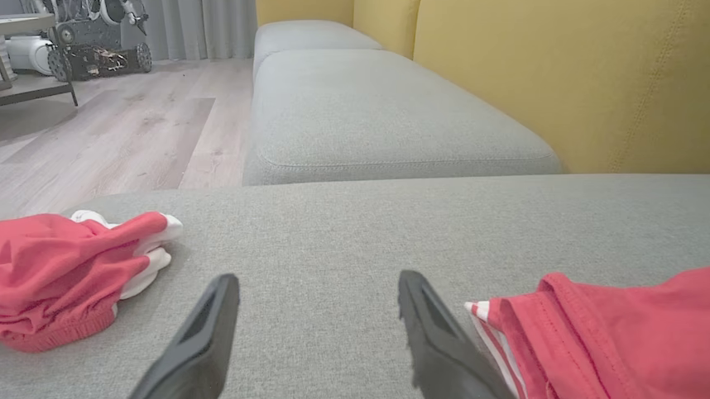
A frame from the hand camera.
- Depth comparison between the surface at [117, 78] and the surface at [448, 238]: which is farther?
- the surface at [117, 78]
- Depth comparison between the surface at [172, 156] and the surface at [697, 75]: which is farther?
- the surface at [172, 156]
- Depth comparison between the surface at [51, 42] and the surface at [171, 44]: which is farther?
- the surface at [171, 44]
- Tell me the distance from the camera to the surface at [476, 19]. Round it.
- 4 ft
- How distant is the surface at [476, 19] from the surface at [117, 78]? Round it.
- 9 ft
